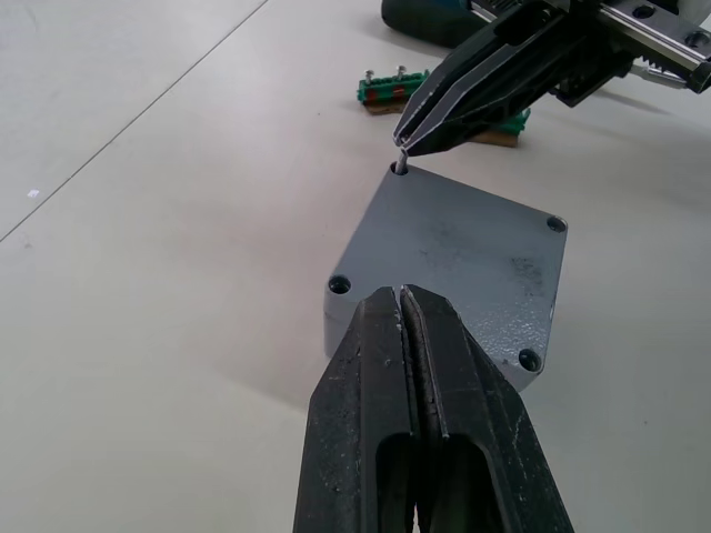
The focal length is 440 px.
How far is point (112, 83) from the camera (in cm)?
28.6
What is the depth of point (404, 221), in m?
0.153
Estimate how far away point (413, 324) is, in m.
0.075
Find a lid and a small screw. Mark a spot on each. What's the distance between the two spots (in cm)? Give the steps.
Lid: at (467, 252), depth: about 15.2 cm
Small screw: at (400, 162), depth: about 16.5 cm
Gap across the image: about 4.1 cm
Depth gap = 16.5 - 15.2 = 1.3 cm
Total distance = sqrt(gap across the image^2 + depth gap^2) = sqrt(4.1^2 + 1.3^2) = 4.3 cm
